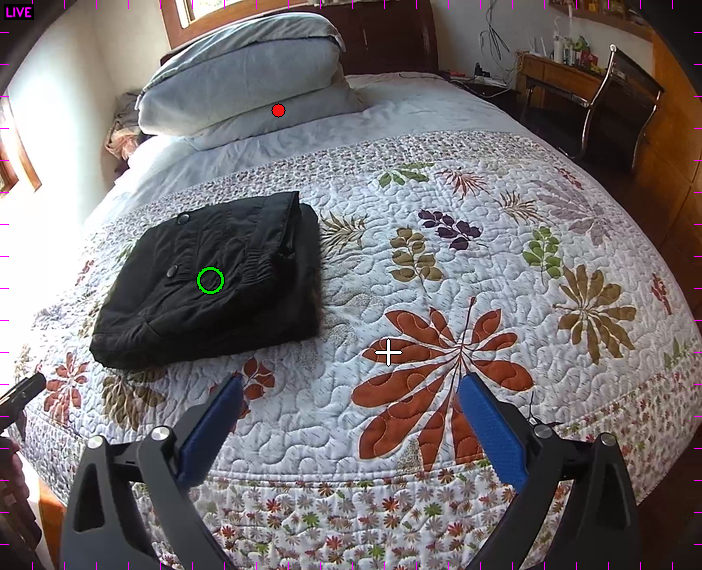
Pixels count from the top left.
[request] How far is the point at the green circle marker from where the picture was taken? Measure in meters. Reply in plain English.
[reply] Looks like 0.273 meters.
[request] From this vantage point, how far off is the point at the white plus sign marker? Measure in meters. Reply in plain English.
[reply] It's about 0.254 meters away.
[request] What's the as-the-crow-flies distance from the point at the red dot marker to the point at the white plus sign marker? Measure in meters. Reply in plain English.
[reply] I'd say 0.856 meters.
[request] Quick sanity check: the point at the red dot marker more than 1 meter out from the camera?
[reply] Nope.
